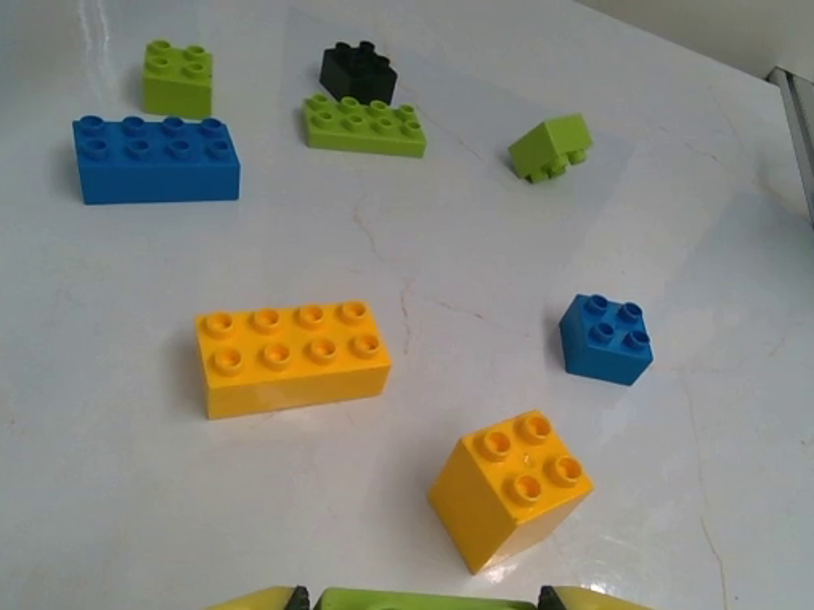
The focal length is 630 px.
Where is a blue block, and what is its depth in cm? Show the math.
Location: (134, 161)
Opposite edges: (77, 159), (238, 159)
Apparent size = 238 - 77 = 161 px
Actual size ~ 6.3 cm
Depth = focal length * actual size / apparent size = 630 * 6.3 / 161 = 24.7 cm
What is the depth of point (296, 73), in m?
0.367
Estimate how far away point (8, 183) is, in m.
0.257
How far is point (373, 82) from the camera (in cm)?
35.1
